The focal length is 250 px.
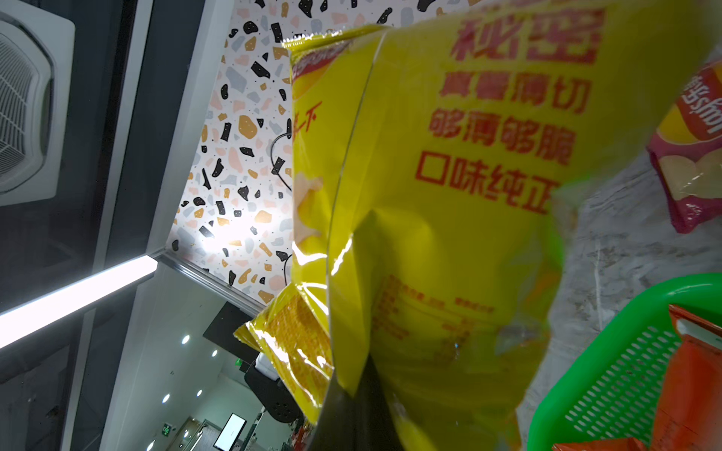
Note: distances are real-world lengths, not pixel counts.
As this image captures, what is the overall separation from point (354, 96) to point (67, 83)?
2.03 m

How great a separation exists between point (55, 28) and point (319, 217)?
1891 millimetres

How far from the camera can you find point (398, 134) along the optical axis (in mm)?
63

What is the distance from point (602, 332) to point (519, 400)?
0.30m

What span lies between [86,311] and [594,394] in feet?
3.17

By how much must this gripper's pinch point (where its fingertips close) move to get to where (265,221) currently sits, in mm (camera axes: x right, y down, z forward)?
(-279, -56, 688)

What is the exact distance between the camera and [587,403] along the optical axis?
27.5cm

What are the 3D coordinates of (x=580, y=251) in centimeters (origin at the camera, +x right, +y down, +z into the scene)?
(42.2, 4.8, 47.2)

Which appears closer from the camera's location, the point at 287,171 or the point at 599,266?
the point at 599,266

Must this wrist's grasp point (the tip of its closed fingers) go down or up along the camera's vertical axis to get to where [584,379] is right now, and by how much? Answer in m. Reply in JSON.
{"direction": "down", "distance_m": 0.108}

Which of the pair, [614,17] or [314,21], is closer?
[614,17]

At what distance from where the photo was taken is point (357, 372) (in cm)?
6.9

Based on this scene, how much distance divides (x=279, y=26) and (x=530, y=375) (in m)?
0.82

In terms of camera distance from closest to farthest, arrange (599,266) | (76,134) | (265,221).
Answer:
(599,266) → (265,221) → (76,134)

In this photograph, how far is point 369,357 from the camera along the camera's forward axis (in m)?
0.07

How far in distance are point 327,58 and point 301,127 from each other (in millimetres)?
21

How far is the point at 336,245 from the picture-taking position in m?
0.07

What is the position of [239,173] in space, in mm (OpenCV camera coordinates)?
(-352, -141, 768)

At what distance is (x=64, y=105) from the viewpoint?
1.34 m

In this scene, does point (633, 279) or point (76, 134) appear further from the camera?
point (76, 134)

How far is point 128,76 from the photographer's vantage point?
5.152ft

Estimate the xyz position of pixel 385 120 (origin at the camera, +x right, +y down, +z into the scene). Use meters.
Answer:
(0.008, -0.025, 0.065)

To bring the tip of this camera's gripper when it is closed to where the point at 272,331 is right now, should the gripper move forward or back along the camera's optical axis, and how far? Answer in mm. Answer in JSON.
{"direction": "forward", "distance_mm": 32}

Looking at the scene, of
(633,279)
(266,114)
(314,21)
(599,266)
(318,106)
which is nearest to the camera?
(318,106)

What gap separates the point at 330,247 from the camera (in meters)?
0.08

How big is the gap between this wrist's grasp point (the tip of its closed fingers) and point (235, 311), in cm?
94.8

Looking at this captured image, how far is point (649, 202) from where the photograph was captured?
397 mm
